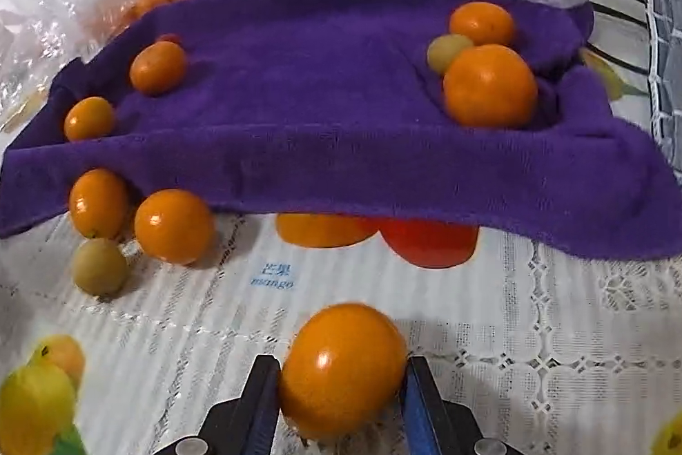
The orange fruit at (343, 366) wider than 0.077 m? Answer: no
For reaching the purple towel at (332, 134), does the orange fruit at (343, 366) go up or down in the picture? Answer: up
